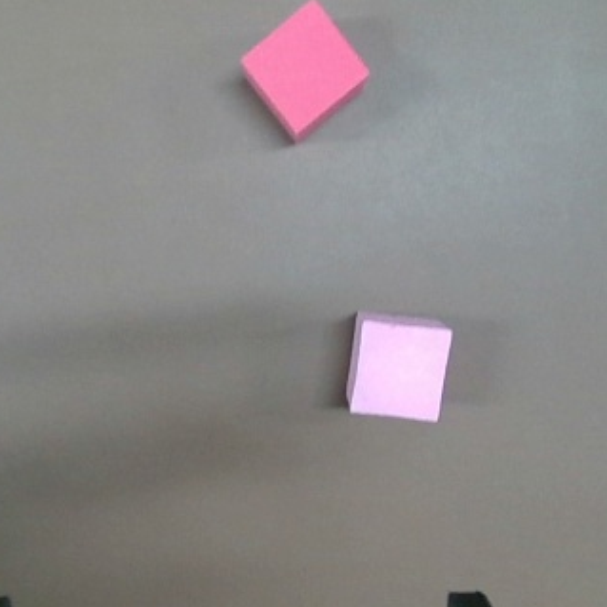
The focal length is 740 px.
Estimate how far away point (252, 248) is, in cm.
53.7
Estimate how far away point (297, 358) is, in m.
0.549
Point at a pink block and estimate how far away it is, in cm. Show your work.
Pixel: (305, 67)
Edges: (265, 102), (344, 39)
Size in the image = √((344 - 265)² + (102 - 39)²) = 101 px
True size ≈ 6.3 cm
Depth = focal length · true size / size in the image = 740 · 6.3 / 101 = 46.2 cm
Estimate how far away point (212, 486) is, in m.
0.567
